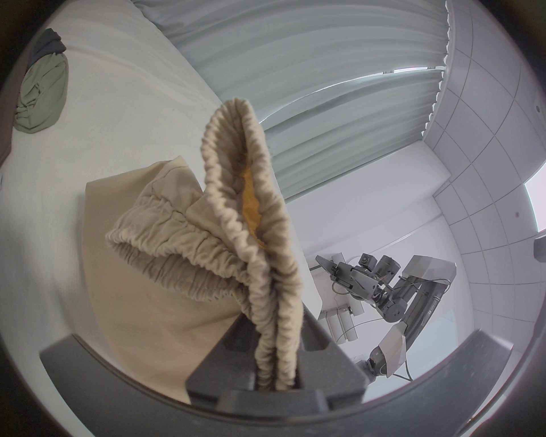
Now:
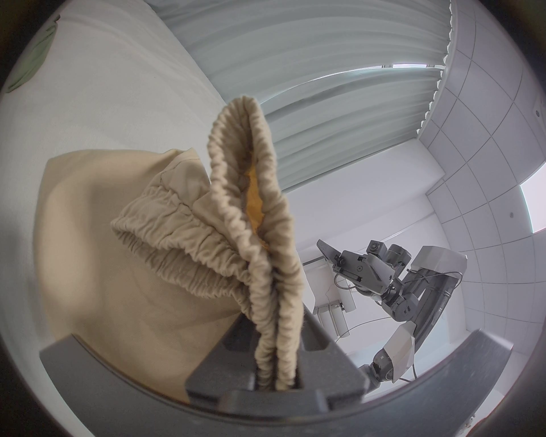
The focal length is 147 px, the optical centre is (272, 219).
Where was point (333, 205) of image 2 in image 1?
[339, 210]
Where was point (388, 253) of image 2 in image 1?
[379, 264]
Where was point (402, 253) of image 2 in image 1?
[391, 264]
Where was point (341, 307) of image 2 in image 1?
[349, 311]
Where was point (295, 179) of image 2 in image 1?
[302, 186]
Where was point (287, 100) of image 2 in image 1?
[291, 112]
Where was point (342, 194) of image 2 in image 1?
[348, 199]
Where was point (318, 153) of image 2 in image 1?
[323, 161]
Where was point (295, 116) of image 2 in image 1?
[300, 127]
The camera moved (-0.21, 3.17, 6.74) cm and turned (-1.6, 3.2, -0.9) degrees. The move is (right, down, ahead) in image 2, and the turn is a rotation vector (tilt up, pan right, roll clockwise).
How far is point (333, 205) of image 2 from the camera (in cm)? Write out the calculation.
In image 1: (339, 210)
Lens distortion: small
Without the rotation = (339, 210) rotated by (1.6, -3.2, 0.9) degrees = (330, 207)
Parallax in x = 330 - 333 = -3 px, too small to triangulate
Depth by eye ≈ 201.3 cm
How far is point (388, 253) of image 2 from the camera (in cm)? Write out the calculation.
In image 1: (379, 264)
Lens distortion: too large to triangulate
Depth by eye ≈ 26.2 cm
